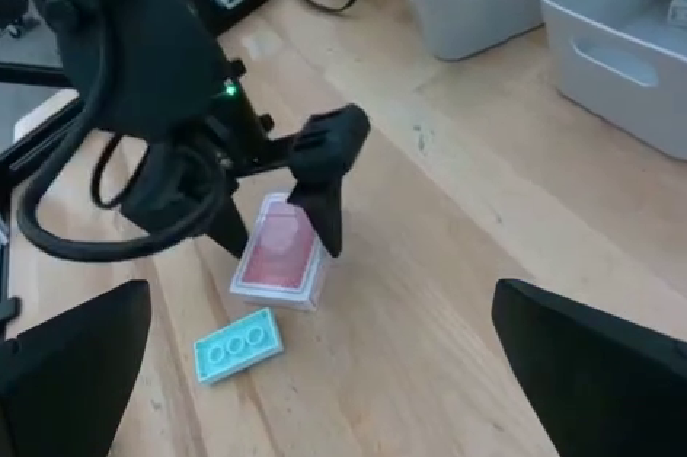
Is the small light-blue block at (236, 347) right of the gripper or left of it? left
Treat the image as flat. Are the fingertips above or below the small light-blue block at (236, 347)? above
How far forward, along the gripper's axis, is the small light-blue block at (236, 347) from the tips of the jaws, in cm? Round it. 19 cm
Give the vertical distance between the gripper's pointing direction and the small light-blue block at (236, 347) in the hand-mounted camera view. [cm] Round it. down: 15 cm
